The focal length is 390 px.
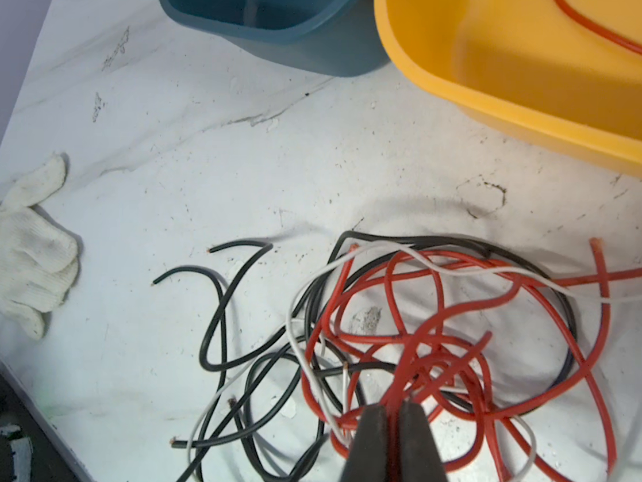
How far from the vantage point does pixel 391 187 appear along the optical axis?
209 mm

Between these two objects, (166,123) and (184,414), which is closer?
(184,414)

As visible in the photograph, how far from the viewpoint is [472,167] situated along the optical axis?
18.3cm

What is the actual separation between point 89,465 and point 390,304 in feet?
0.901

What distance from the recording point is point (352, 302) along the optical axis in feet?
0.711

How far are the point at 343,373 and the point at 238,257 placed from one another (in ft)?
0.342

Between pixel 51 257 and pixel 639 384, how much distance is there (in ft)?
1.410

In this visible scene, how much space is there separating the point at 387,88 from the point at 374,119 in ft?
0.060

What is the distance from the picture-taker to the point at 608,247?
0.146 m

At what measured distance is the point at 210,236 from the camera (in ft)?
0.944

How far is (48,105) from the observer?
1.488 ft

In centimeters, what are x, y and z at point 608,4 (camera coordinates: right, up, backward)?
(13.0, 10.1, -14.8)

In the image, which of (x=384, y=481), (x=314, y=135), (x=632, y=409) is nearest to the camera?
(x=384, y=481)

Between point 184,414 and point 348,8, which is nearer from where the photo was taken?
point 348,8

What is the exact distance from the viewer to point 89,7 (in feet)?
1.421

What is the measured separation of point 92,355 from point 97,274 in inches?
2.34

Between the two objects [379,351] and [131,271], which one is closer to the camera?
[379,351]

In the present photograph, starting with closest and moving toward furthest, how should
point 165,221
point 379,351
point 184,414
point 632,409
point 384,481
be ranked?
point 384,481, point 632,409, point 379,351, point 184,414, point 165,221

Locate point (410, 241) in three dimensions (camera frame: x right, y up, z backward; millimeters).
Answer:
(47, 0, -196)

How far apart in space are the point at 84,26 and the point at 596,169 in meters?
0.494

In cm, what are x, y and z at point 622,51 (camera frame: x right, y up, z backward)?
(13.3, 7.8, -14.4)

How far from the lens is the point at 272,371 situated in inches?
9.61

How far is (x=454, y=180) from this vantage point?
0.616 feet
